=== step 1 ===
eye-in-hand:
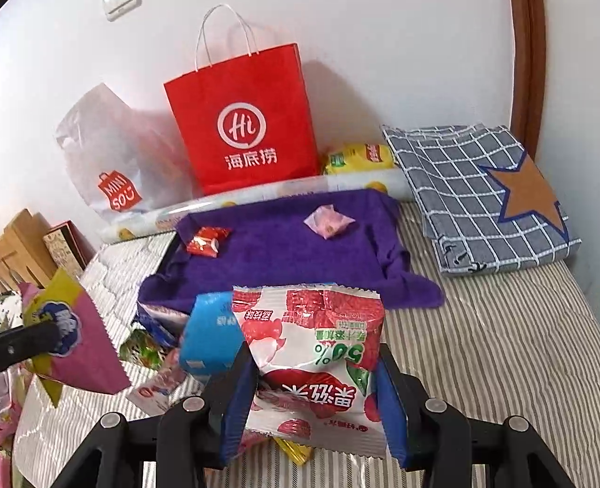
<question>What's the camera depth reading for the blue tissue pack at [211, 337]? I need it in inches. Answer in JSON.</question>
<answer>{"estimate_in": 10}</answer>
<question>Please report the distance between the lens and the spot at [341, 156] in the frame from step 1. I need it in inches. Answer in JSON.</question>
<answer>{"estimate_in": 21}</answer>
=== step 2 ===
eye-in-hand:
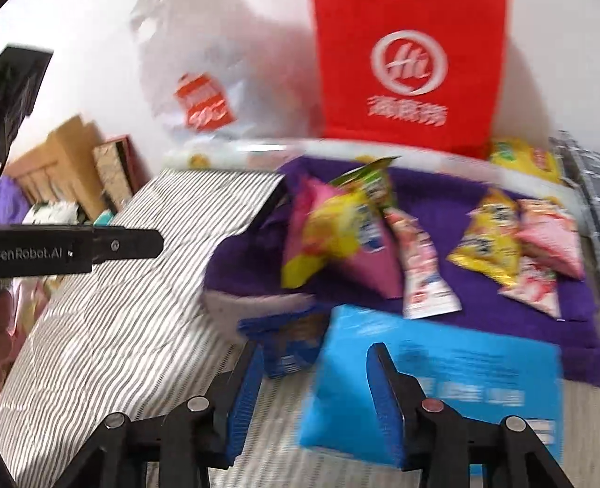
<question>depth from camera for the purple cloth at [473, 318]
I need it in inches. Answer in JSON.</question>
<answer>{"estimate_in": 8}</answer>
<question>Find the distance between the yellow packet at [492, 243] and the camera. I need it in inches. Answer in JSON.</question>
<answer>{"estimate_in": 8}</answer>
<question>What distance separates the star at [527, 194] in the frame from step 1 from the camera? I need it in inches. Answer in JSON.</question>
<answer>{"estimate_in": 14}</answer>
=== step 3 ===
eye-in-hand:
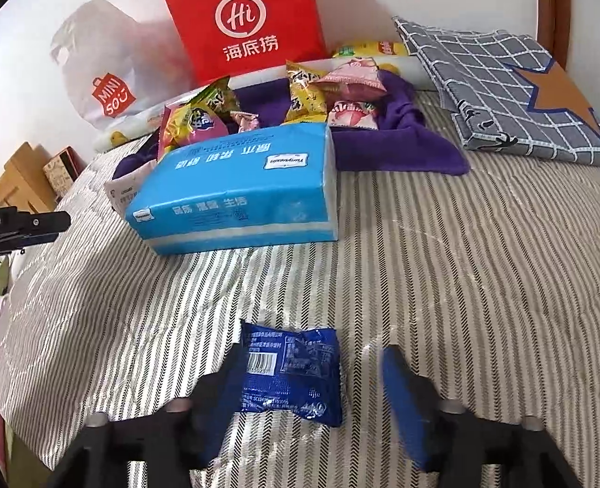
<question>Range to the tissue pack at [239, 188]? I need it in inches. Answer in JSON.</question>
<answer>{"estimate_in": 7}</answer>
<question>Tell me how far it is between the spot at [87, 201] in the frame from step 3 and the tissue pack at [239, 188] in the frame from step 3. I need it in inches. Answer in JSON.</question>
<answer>{"estimate_in": 15}</answer>
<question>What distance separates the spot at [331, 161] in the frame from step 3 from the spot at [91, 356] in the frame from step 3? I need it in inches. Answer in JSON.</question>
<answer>{"estimate_in": 10}</answer>
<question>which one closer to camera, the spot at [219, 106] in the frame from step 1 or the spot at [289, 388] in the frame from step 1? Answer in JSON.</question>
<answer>{"estimate": "spot at [289, 388] in the frame from step 1"}</answer>
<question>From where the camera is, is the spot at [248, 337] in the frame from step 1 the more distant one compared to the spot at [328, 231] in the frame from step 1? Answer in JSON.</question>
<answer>{"estimate": false}</answer>
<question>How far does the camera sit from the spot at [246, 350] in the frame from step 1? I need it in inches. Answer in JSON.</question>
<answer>{"estimate_in": 4}</answer>
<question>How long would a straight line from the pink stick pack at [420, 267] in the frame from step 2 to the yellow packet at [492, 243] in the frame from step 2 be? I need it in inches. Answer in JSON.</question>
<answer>{"estimate_in": 3}</answer>
